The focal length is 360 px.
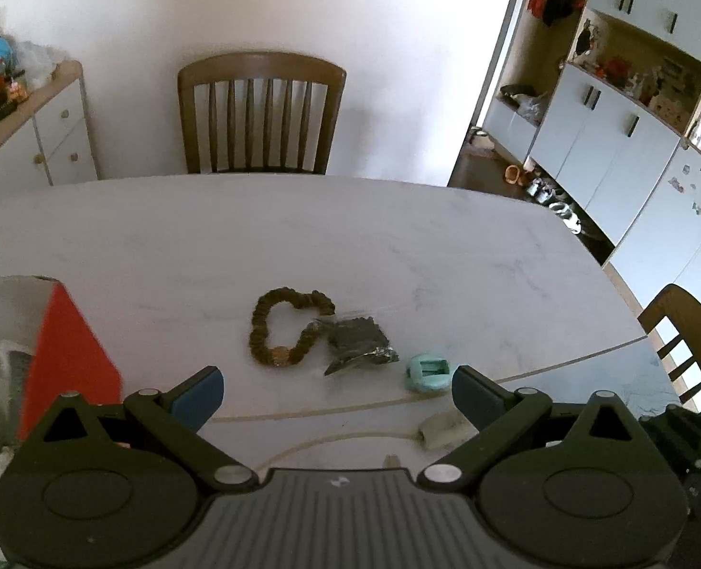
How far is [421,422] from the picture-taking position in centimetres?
24.5

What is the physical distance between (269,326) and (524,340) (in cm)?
23.8

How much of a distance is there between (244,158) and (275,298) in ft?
2.780

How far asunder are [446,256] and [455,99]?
955 mm

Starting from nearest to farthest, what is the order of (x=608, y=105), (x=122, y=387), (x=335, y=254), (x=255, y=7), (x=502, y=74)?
(x=122, y=387) < (x=335, y=254) < (x=255, y=7) < (x=608, y=105) < (x=502, y=74)

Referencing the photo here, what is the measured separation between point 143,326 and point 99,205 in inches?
7.63

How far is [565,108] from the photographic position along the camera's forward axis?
1826 mm

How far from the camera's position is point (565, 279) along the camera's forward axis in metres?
0.398

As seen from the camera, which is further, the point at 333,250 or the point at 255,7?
the point at 255,7

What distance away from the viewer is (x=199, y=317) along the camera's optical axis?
27.0 cm

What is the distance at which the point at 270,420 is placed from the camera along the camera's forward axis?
0.227 metres

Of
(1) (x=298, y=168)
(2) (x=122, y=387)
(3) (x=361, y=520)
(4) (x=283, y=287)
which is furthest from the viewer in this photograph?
(1) (x=298, y=168)

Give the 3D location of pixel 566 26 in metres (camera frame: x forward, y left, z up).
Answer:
(1.808, -1.670, 1.963)

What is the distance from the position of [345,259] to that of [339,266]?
0.44 inches

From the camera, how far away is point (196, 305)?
0.276 metres

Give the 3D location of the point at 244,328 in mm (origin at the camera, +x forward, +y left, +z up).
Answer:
(272, 83, -35)

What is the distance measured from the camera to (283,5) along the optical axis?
0.728 meters

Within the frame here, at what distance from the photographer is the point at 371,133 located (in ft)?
3.640

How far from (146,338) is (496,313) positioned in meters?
0.316

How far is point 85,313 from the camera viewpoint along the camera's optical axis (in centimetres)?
24.5

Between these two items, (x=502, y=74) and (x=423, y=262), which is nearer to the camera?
(x=423, y=262)

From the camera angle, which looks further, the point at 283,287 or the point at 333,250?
the point at 333,250

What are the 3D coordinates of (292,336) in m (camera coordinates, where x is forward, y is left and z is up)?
(0.273, 0.045, -0.041)
